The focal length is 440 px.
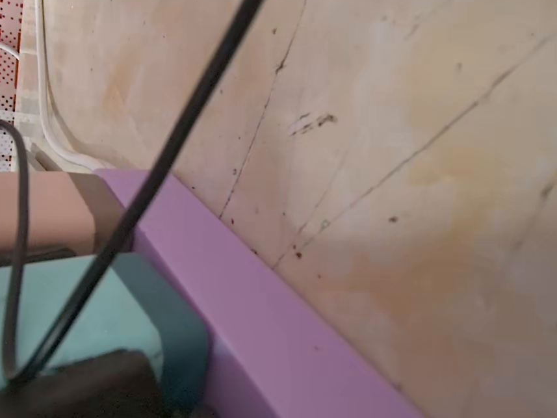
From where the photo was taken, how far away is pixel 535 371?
0.087 meters

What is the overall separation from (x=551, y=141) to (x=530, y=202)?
10 millimetres

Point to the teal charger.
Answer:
[59, 314]

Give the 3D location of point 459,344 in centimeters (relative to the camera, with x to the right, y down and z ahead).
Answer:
(3.4, 2.5, 9.6)

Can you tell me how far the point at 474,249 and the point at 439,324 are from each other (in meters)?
0.016

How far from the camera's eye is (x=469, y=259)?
0.095 meters

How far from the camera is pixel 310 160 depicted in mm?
124

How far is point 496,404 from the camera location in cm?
9.1

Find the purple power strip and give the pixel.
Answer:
(335, 409)

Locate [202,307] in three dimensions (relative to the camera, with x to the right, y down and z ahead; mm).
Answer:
(-19, 22, 106)

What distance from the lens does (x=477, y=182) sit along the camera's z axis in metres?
0.094

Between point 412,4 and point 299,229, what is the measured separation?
58mm

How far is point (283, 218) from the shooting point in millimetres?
131

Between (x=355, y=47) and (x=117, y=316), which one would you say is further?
(x=355, y=47)

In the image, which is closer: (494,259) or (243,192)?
(494,259)

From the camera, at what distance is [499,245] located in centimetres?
9.1

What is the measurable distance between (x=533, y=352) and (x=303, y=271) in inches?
2.10

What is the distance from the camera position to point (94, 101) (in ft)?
0.838
